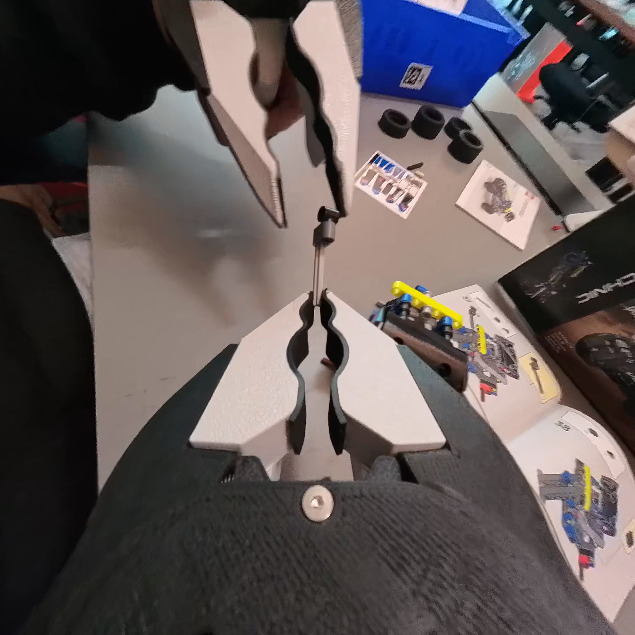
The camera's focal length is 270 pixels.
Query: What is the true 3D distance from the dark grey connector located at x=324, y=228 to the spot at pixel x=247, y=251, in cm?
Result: approx 13.0 cm
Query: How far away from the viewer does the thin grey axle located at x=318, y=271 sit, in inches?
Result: Somewhere near 5.2 in.
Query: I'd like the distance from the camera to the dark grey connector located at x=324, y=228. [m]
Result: Close to 0.124 m.
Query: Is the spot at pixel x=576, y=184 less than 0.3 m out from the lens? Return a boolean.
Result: False
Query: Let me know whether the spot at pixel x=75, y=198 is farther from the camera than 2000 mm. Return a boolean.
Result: False
